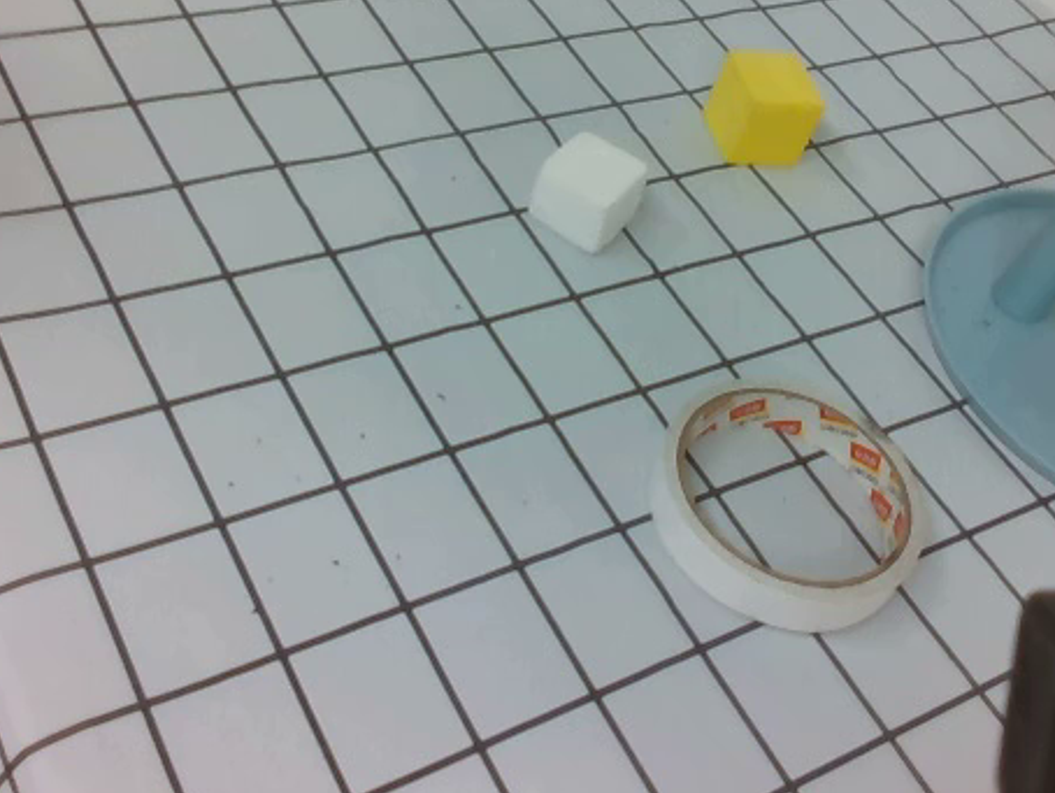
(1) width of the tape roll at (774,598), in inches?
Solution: The physical width of the tape roll at (774,598) comes out to 3.4 in.
